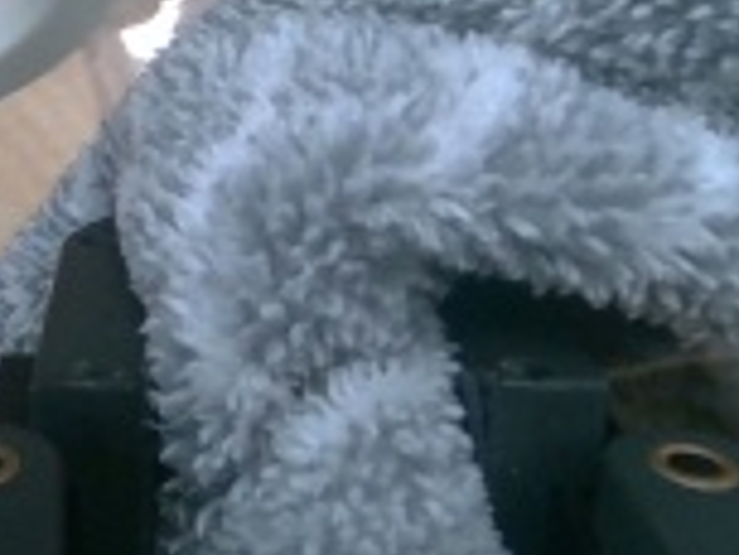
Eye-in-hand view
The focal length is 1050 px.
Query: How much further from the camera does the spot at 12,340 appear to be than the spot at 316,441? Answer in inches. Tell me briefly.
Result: Something like 0.8 inches.
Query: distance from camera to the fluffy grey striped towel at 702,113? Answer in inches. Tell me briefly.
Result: 3.5 inches from the camera.
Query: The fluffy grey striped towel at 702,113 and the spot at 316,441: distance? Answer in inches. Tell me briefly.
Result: Best guess: 1.6 inches.
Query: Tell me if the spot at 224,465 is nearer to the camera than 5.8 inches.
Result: yes
